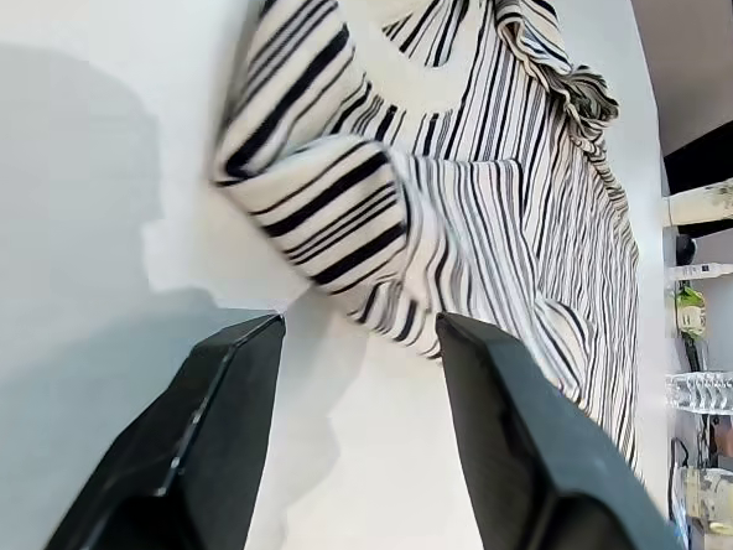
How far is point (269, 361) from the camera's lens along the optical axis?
0.084 metres

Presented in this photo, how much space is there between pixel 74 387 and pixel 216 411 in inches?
1.68

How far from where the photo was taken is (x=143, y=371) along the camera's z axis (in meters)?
0.087

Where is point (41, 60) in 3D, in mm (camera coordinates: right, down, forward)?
(-69, -46, 82)

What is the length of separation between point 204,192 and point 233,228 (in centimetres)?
1.1

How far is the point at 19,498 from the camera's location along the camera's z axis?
71 mm

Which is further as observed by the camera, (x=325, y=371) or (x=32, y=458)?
(x=325, y=371)

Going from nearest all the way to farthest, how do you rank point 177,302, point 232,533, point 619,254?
point 232,533 → point 177,302 → point 619,254

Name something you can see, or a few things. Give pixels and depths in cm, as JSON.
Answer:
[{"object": "striped cloth", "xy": [466, 191], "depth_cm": 17.4}]

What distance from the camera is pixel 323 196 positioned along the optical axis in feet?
0.343

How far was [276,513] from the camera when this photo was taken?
0.104 meters

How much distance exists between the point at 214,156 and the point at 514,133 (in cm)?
19.0

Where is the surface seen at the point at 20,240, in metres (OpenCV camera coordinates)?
(-0.070, -0.007, 0.076)

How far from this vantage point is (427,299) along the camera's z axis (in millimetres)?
133

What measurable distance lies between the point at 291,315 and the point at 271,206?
0.033m

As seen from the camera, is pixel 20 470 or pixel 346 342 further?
pixel 346 342

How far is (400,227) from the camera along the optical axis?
0.114 m

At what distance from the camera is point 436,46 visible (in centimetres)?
17.8
